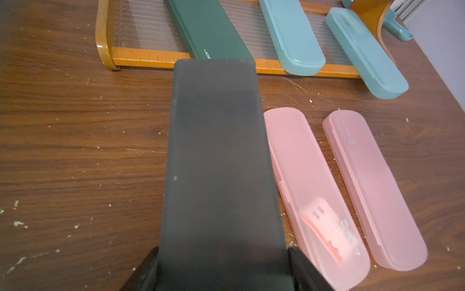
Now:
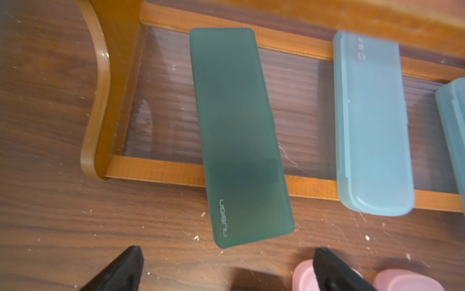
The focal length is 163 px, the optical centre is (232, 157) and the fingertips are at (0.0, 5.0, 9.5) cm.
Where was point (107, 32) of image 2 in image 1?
out of view
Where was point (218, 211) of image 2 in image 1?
[204, 54]
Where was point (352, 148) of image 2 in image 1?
[281, 34]
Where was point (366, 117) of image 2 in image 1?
[285, 20]
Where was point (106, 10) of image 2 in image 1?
out of view
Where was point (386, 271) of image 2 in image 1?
[327, 116]
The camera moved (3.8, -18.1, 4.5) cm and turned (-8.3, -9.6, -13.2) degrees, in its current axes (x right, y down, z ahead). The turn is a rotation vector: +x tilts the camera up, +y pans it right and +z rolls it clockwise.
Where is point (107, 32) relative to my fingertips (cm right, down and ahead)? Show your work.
Same point in image 1: out of view, so can't triangulate
Estimated depth ≈ 13.8 cm
Right of the camera ≈ -10.6 cm
Down from the camera ≈ -9.9 cm
Offset = (right, down, depth) - fingertips = (-10.6, -9.9, 13.8) - (0.0, 5.0, 9.5) = (-10.6, -14.9, 4.3) cm
If I closed now, would that point be between the fingertips? no
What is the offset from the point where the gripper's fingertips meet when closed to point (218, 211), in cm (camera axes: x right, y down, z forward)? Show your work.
Same point in image 1: (204, 54)
Lens distortion: small, but non-square pixels can throw off triangulation
Estimated depth ≈ 13.2 cm
Right of the camera ≈ -1.2 cm
Down from the camera ≈ 4.1 cm
Offset = (right, down, depth) - fingertips = (-1.2, 4.1, 13.2) - (0.0, 5.0, 9.5) = (-1.2, -0.9, 3.7) cm
If I closed now, would that point be between the fingertips? no
